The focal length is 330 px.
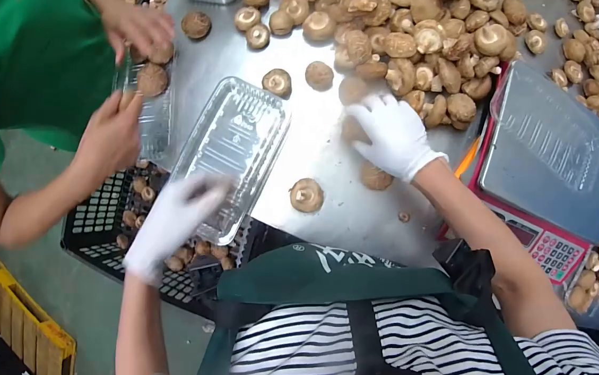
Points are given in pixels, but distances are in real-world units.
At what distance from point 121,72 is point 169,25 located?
162 mm

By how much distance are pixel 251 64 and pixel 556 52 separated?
0.64 metres

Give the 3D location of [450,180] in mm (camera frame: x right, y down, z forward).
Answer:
(179, -5, 360)

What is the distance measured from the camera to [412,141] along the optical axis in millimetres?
378

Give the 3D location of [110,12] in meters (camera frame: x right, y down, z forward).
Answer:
(-0.300, -0.244, 0.380)

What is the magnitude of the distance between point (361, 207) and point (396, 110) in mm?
166

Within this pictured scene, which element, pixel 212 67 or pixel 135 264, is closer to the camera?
pixel 135 264

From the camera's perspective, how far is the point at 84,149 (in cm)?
32.9

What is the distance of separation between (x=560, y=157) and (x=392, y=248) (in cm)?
31.1

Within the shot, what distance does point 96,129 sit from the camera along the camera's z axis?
34.1 cm

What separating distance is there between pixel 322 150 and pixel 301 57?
6.17 inches

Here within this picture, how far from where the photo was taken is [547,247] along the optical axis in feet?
1.38

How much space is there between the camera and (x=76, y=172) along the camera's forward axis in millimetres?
325

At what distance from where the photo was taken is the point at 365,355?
0.672ft

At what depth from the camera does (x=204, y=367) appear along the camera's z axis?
221 mm

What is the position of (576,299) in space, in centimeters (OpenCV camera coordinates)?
(51.6, 24.9, 43.5)

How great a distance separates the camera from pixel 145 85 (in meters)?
0.48

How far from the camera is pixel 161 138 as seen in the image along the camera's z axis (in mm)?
508

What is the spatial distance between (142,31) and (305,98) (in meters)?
0.28
